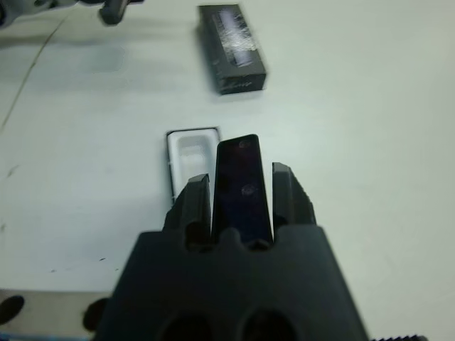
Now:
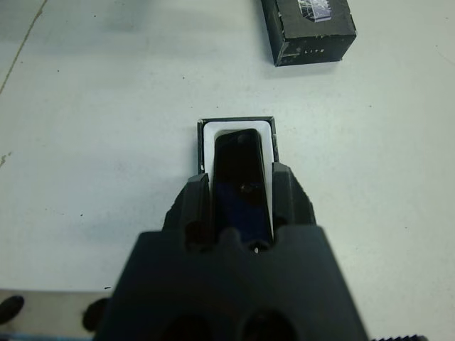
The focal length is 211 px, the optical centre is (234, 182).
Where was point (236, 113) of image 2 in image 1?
[192, 127]
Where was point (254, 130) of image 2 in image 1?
[206, 136]
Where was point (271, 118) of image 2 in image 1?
[218, 127]
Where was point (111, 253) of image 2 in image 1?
[103, 232]
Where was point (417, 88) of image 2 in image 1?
[315, 104]
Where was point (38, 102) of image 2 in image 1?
[38, 127]
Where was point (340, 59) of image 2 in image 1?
[261, 89]
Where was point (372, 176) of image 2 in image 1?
[289, 163]
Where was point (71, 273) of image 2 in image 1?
[70, 251]
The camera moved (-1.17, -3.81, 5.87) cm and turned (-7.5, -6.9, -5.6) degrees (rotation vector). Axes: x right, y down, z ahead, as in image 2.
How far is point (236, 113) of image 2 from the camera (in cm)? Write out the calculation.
In image 1: (192, 127)
Lens distortion: small
Corrected for the turn = (192, 127) rotated by (7.5, 6.9, 5.6) degrees = (224, 95)
Disparity in y = 95 - 113 = -18 px
Pixels from centre = 95 - 182 = -87 px
Depth = (focal length * move down - pixels from centre * move ahead) / disparity = (211 * (-3.81) - (-87) * 5.87) / (-18) = (-803.91 - (-510.69)) / (-18) = -293.22 / (-18) = 16.3 cm
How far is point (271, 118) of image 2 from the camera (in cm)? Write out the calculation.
In image 1: (218, 127)
Lens distortion: small
Corrected for the turn = (218, 127) rotated by (7.5, 6.9, 5.6) degrees = (250, 96)
Disparity in y = 96 - 118 = -22 px
Pixels from centre = 96 - 182 = -86 px
Depth = (focal length * move down - pixels from centre * move ahead) / disparity = (211 * (-3.81) - (-86) * 5.87) / (-22) = (-803.91 - (-504.82)) / (-22) = -299.09 / (-22) = 13.6 cm
